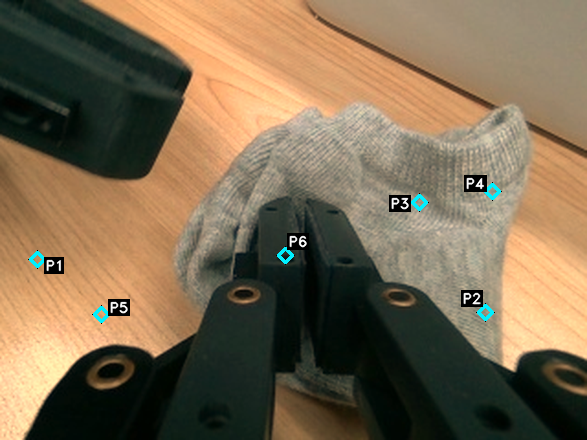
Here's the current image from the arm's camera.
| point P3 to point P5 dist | 9.2 centimetres |
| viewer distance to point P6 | 7.6 centimetres |
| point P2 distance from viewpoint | 8.2 centimetres |
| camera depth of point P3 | 9.3 centimetres |
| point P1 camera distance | 11.9 centimetres |
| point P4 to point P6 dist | 4.9 centimetres |
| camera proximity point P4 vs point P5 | point P4 |
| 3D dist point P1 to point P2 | 12.4 centimetres |
